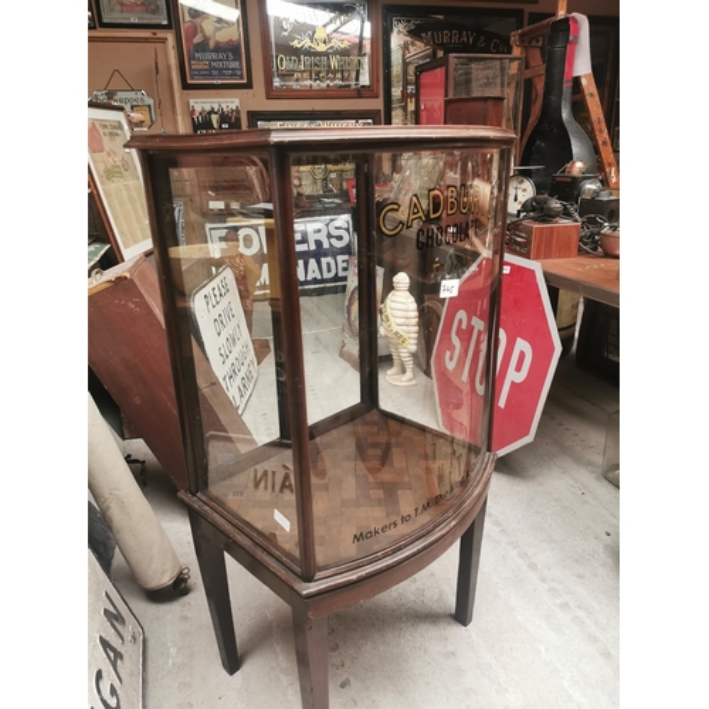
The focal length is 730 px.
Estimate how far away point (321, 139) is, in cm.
133.7
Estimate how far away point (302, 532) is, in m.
1.591
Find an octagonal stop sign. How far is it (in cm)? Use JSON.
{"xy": [514, 355], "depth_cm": 276.7}
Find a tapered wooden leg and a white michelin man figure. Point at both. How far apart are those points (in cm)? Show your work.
Tapered wooden leg: pixel (216, 593), depth ≈ 197.9 cm
White michelin man figure: pixel (400, 331), depth ≈ 200.5 cm
Gap in the image plane ≈ 86.6 cm
Depth gap = 200.5 - 197.9 = 2.6 cm
Total distance = sqrt(gap in the image plane^2 + depth gap^2) = sqrt(86.6^2 + 2.6^2) = 86.6 cm
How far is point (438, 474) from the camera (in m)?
1.933
